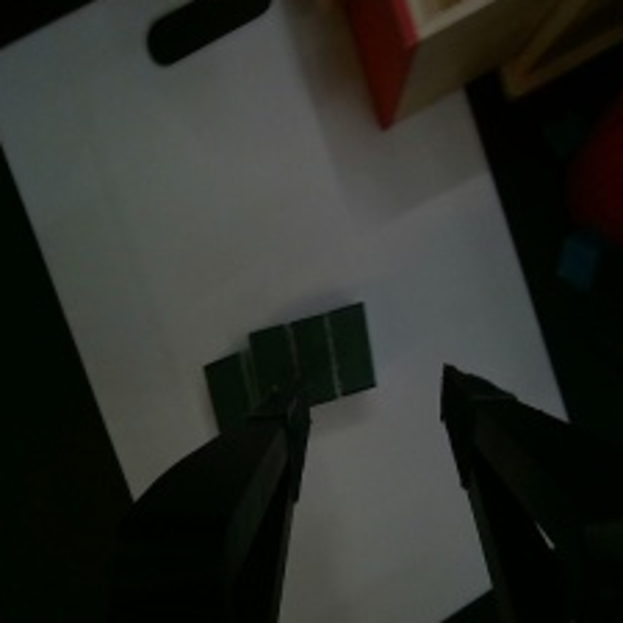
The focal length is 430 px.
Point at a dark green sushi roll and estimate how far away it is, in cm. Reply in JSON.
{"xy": [292, 366], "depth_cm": 23.8}
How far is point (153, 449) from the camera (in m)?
0.276
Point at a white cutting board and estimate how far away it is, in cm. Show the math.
Pixel: (159, 239)
Endpoints: (95, 389), (508, 235)
Size in the image = sqrt((508 - 95)^2 + (389 - 235)^2) = 441 px
Physical size ≈ 27.9 cm
Distance = focal length * physical size / size in the image = 430 * 27.9 / 441 = 27.2 cm
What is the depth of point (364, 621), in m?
0.293
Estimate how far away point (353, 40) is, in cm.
27.9
